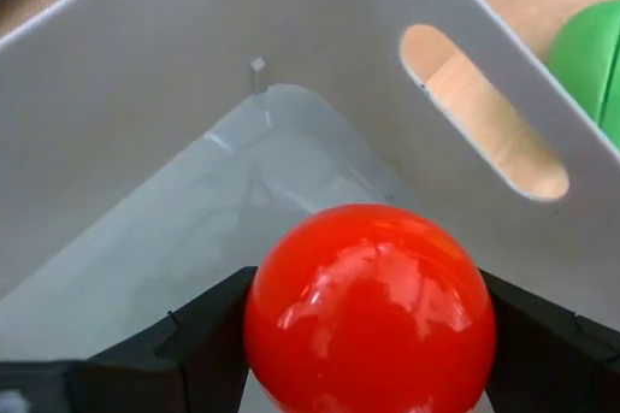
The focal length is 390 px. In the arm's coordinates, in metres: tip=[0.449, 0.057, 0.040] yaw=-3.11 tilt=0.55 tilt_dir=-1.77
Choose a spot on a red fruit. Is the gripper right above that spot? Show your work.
Red fruit: at (370, 316)
Going straight down, the gripper lands at: (356, 281)
Error right in the image ≈ -0.007 m (as if seen from straight overhead; perspective puts the point's pixel right of the landing spot)
Error up in the image ≈ -0.006 m
Image right, in the arm's axes = (cos(yaw), sin(yaw)) = (cos(-3.11), sin(-3.11)) = (-1.000, -0.032)
Image up, in the arm's axes = (-sin(yaw), cos(yaw)) = (0.032, -1.000)
Move = error right × image right + error up × image up = -0.007 × (-1.000, -0.032) + (-0.006) × (0.032, -1.000) = (0.007, 0.006) m
Goal = tip + move = (0.449, 0.057) + (0.007, 0.006) = (0.456, 0.063) m
Length of the move = √(0.007² + 0.006²) = 0.009 m
Lined up (within 0.02 m)? 0.009 < 0.02, so yes
